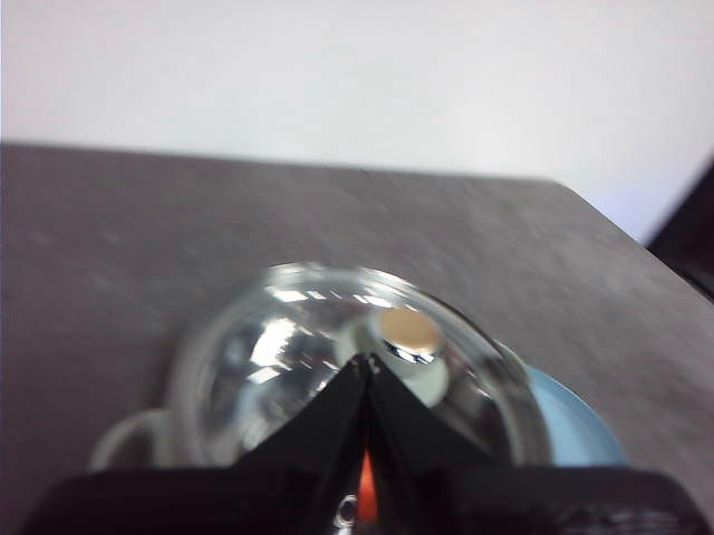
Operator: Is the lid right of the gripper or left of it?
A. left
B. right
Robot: A. left
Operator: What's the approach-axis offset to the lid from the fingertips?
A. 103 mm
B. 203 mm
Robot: B. 203 mm
